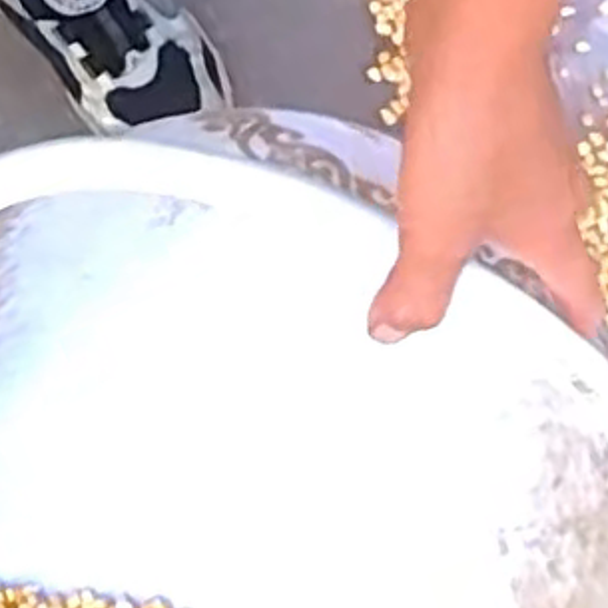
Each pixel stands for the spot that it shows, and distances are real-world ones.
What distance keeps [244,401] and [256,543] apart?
3.23 inches

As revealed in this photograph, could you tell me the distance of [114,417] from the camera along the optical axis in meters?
0.66

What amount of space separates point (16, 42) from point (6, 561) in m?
0.36

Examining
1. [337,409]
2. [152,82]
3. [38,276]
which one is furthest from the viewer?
[152,82]

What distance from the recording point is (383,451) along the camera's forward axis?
63.9 centimetres

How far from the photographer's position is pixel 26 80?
0.80 metres

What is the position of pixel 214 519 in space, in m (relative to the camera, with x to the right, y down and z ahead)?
(-0.052, 0.125, 0.656)

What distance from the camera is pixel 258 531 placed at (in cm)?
65.3

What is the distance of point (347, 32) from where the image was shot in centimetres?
79.7

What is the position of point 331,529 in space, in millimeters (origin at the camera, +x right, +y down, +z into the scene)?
(16, 129, 647)

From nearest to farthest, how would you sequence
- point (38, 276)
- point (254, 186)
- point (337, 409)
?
1. point (254, 186)
2. point (38, 276)
3. point (337, 409)

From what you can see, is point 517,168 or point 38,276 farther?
point 38,276

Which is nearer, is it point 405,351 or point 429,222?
point 429,222

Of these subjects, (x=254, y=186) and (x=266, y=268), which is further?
(x=266, y=268)

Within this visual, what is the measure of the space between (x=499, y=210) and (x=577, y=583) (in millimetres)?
266

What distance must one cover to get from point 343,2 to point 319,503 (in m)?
0.35

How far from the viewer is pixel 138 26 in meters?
0.74

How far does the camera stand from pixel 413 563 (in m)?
0.63

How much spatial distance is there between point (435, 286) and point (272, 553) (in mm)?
313

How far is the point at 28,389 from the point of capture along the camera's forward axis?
2.123 ft

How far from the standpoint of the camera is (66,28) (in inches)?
28.32

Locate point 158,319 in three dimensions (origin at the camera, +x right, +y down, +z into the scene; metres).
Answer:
(-0.083, 0.009, 0.649)

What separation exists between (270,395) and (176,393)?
0.179 ft
